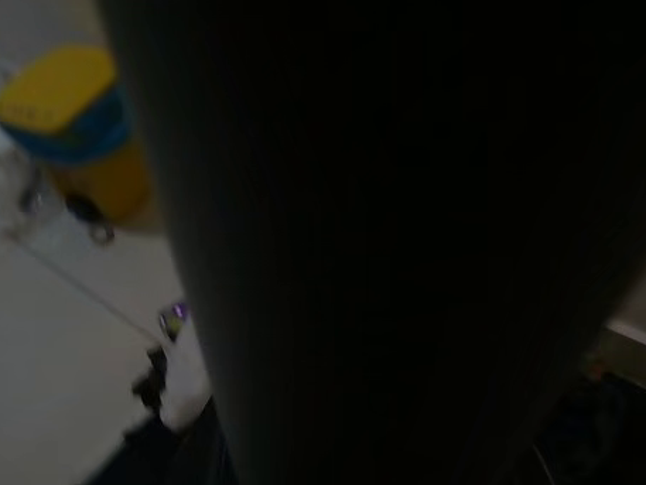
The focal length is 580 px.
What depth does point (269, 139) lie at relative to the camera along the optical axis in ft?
0.146

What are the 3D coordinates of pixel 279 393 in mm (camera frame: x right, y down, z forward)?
(-4, 15, 54)

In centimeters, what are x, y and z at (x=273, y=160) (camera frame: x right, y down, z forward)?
(-0.4, -0.6, 4.5)

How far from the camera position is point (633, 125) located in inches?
1.69

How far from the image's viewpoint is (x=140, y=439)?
2.724 feet

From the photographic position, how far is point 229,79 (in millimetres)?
44

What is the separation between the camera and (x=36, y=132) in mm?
970

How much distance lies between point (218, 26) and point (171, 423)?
788mm

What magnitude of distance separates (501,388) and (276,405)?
0.021m

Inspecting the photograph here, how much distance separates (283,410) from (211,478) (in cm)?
1.5

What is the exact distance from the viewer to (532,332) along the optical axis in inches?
1.91

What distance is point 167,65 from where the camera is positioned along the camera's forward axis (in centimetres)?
4.6

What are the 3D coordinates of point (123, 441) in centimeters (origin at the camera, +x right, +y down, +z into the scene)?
(-30.5, 30.3, 83.1)

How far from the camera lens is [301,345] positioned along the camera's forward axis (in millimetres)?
51

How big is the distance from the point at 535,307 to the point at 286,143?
0.080 ft

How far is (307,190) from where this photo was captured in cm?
4.5

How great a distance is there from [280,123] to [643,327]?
0.811m
